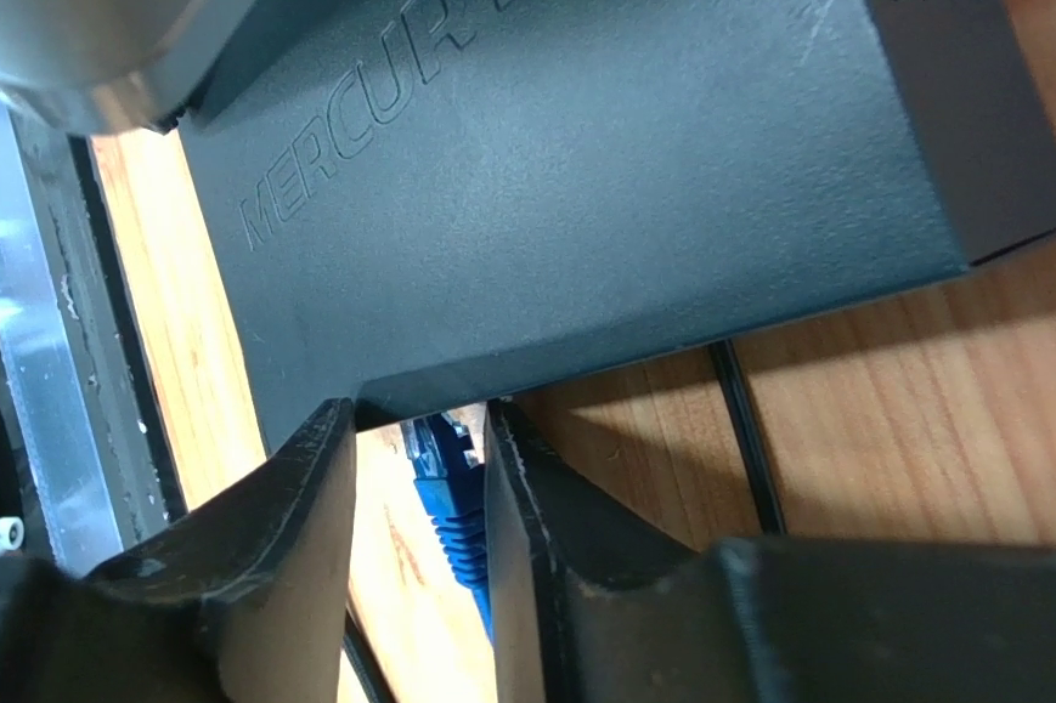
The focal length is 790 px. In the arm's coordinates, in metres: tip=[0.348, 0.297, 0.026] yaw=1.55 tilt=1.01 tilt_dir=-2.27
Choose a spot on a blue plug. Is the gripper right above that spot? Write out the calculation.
Blue plug: pixel (450, 488)
Where the gripper would land: (416, 420)
Error right in the picture ≈ 0.013 m
Error up in the picture ≈ -0.008 m
Picture right, in the arm's axes = (cos(yaw), sin(yaw)) = (cos(1.55), sin(1.55)) = (0.021, 1.000)
Picture up, in the arm's axes = (-sin(yaw), cos(yaw)) = (-1.000, 0.021)
Move = error right × picture right + error up × picture up = 0.013 × (0.021, 1.000) + (-0.008) × (-1.000, 0.021) = (0.008, 0.013) m
Goal = tip + move = (0.348, 0.297) + (0.008, 0.013) = (0.356, 0.310) m
Distance to move = √(0.008² + 0.013²) = 0.015 m
Lined up (within 0.02 m)? 0.015 < 0.02, so yes
